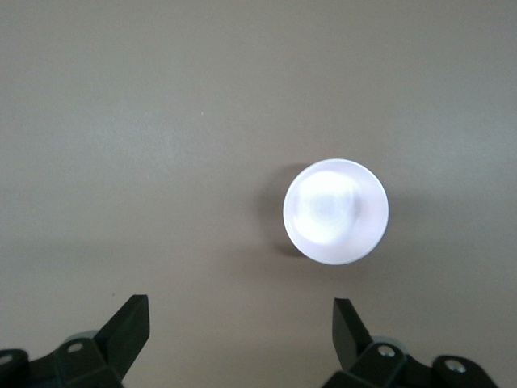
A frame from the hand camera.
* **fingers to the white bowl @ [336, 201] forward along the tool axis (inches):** 9.2
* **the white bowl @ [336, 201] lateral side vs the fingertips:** right
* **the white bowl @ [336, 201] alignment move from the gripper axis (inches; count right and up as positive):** [4.1, 1.4]
